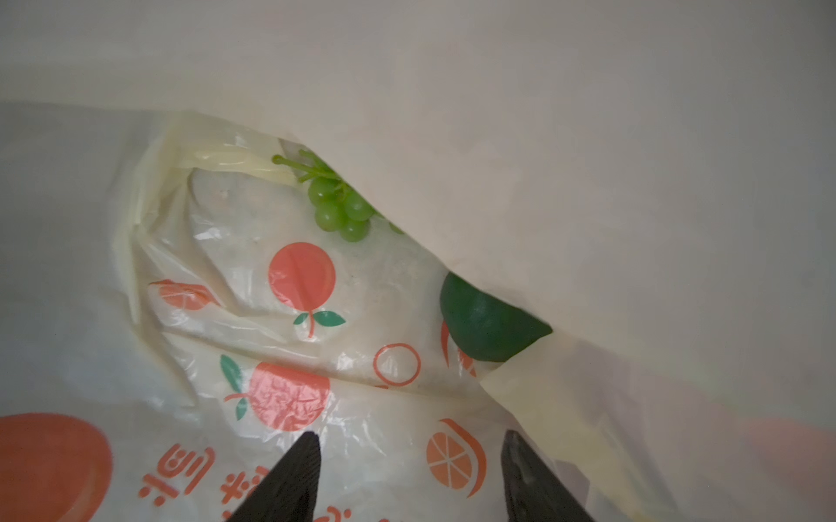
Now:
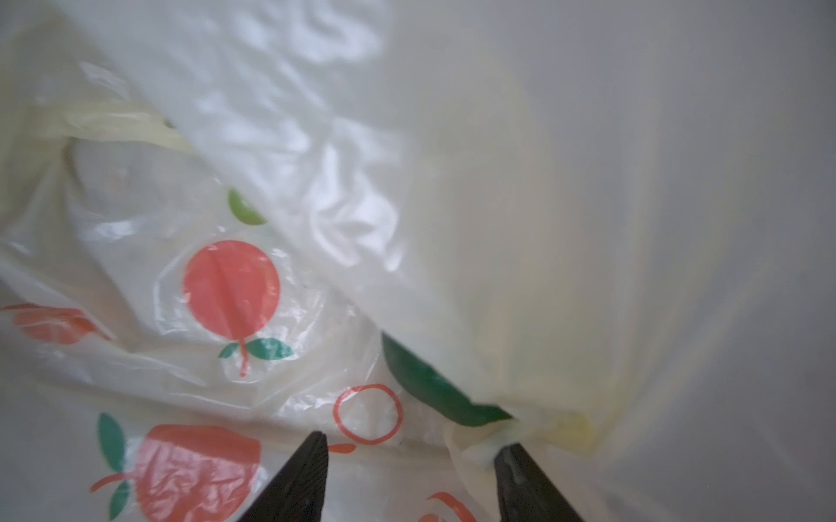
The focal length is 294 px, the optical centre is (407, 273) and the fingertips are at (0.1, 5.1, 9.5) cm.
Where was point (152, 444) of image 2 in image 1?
[259, 374]
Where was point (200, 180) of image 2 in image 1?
[281, 201]
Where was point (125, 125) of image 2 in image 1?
[232, 160]
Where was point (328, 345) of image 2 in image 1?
[369, 316]
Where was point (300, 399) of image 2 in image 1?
[350, 353]
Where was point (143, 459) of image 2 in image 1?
[253, 384]
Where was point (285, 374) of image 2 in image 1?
[339, 336]
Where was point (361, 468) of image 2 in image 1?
[392, 402]
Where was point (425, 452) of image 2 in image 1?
[435, 391]
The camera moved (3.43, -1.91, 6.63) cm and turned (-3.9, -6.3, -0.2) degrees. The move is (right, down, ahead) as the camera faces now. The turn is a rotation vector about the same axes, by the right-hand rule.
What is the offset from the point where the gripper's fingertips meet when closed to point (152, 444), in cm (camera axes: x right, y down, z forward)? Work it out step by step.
In image 1: (259, 374)
Lens distortion: small
With the camera's turn undone = (259, 374) rotated by (3.9, 6.3, 0.2) degrees = (300, 348)
Disparity in x = 300 - 152 = 148 px
Pixels from centre = 300 - 407 = -107 px
Depth = (focal length * move right - pixels from centre * move ahead) / disparity = (294 * 3.43 - (-107) * 6.63) / 148 = (1008.42 - (-709.41)) / 148 = 1717.83 / 148 = 11.6 cm
Right of the camera ≈ -10.1 cm
Down from the camera ≈ 6.3 cm
From the fingertips = (right, down, depth) - fingertips = (-10.1, 6.3, 11.6) - (0.1, 5.1, 9.5) = (-10.2, 1.2, 2.1) cm
Between the fingers? no
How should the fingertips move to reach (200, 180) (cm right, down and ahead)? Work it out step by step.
In image 1: (281, 201)
Lens distortion: small
With the camera's turn undone = (281, 201) rotated by (3.9, 6.3, 0.2) degrees = (316, 182)
Disparity in x = 316 - 200 = 116 px
Pixels from centre = 316 - 407 = -91 px
Depth = (focal length * move right - pixels from centre * move ahead) / disparity = (294 * 3.43 - (-91) * 6.63) / 116 = (1008.42 - (-603.33)) / 116 = 1611.75 / 116 = 13.9 cm
Right of the camera ≈ -9.8 cm
Down from the camera ≈ -4.1 cm
From the fingertips = (right, down, depth) - fingertips = (-9.8, -4.1, 13.9) - (0.1, 5.1, 9.5) = (-9.9, -9.2, 4.4) cm
Between the fingers? no
